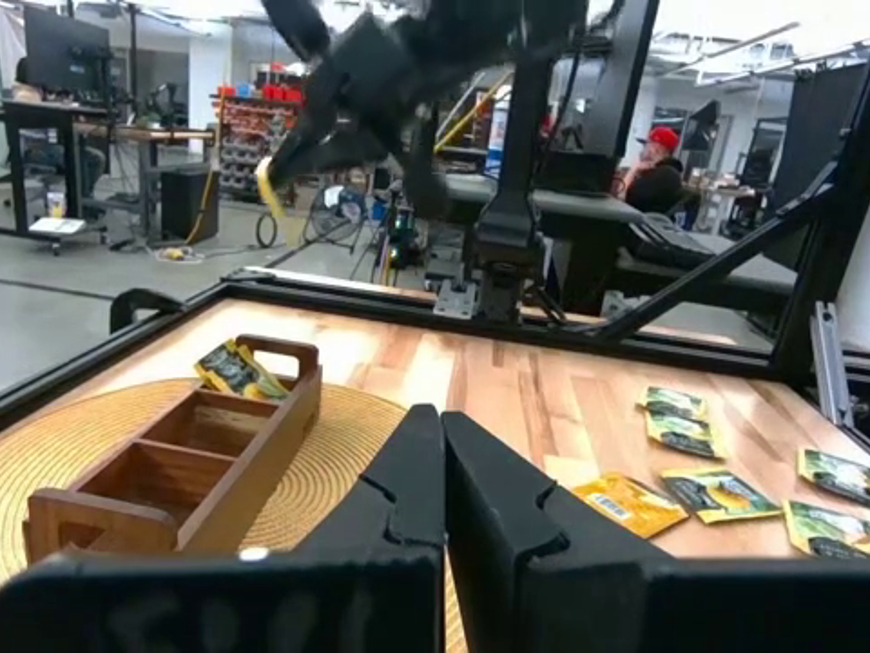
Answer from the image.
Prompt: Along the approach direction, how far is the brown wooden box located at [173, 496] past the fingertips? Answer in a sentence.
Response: The gripper's remaining advance to be level with the brown wooden box located at [173, 496] is 0.210 metres.

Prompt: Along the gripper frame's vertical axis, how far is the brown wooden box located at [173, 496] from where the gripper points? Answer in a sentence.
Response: For the arm to point straight at the brown wooden box located at [173, 496], its up/down shift in the gripper's frame is 0.165 metres down.

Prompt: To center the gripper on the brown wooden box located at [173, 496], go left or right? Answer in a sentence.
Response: From the hand's current position, the brown wooden box located at [173, 496] is to the left.

